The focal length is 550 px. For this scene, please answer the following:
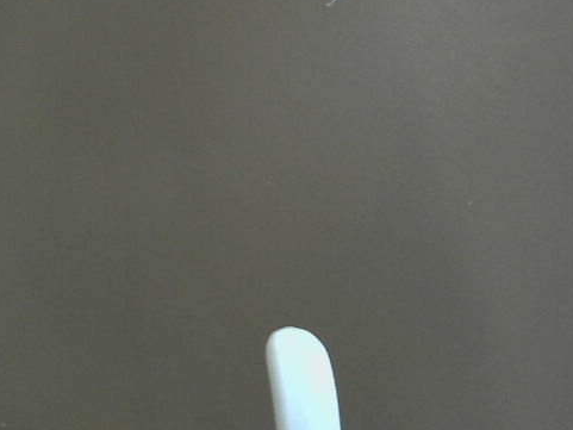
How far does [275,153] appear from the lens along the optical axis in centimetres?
27.5

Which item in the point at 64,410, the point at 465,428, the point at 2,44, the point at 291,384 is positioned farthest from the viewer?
the point at 2,44

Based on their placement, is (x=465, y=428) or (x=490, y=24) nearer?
(x=465, y=428)

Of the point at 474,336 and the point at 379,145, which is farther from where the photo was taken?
the point at 379,145

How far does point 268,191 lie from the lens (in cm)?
27.1

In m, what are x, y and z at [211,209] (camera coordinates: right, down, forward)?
(-0.037, -0.003, 0.274)

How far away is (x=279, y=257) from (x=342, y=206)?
1.53 inches

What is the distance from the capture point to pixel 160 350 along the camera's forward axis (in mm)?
262

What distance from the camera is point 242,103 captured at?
0.284 m

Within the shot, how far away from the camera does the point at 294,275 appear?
260mm

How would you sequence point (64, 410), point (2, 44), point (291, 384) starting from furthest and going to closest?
point (2, 44) → point (64, 410) → point (291, 384)

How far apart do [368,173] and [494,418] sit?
121 millimetres

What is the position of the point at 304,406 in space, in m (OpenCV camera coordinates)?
(0.004, 0.043, 0.124)

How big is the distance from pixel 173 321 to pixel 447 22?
7.81 inches

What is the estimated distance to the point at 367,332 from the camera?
0.249m

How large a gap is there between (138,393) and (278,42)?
0.189 m

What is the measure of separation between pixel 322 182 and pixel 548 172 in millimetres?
102

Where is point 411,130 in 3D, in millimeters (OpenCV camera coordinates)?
(60, -40, 267)

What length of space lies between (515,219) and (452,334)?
5.9 cm

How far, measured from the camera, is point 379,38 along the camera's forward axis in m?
0.280

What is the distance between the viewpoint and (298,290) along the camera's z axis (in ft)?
0.848

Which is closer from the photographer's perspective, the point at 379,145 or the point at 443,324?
the point at 443,324

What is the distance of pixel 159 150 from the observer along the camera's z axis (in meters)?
0.285
